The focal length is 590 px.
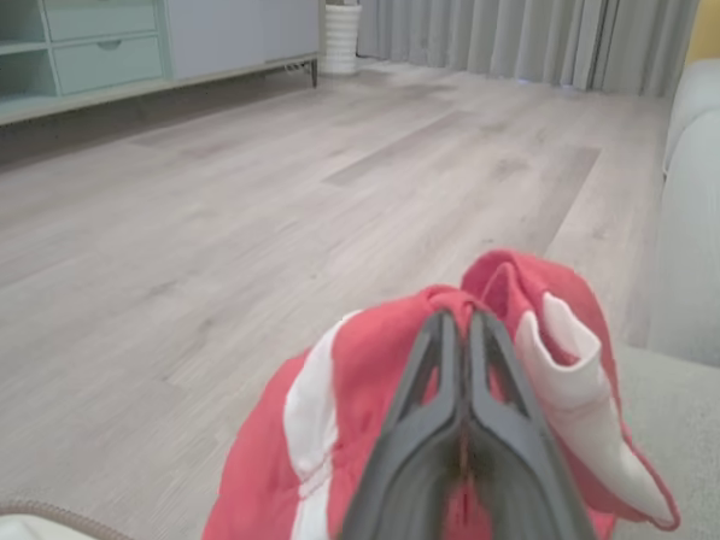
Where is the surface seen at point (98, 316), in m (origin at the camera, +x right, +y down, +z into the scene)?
(-0.470, 0.085, 1.156)

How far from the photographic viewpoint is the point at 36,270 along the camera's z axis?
1.32 meters

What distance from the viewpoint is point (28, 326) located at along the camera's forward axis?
3.703 ft

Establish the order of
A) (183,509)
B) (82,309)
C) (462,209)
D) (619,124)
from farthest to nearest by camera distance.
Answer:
1. (619,124)
2. (462,209)
3. (82,309)
4. (183,509)

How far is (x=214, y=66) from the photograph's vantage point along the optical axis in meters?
2.43

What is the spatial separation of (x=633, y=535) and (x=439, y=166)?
1787 mm

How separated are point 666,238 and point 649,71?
286.5cm

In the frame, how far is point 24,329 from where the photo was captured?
1122mm

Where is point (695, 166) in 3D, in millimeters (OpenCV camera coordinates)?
(626, -196, 1022)

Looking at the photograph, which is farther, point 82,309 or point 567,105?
point 567,105

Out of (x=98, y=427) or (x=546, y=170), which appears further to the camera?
(x=546, y=170)

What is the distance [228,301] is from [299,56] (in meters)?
2.02

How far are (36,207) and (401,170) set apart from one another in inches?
39.71

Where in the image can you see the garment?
(290,494)

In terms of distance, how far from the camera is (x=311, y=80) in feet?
10.29

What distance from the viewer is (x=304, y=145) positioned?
2158mm

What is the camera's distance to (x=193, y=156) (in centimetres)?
202.1

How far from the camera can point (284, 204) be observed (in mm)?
1650
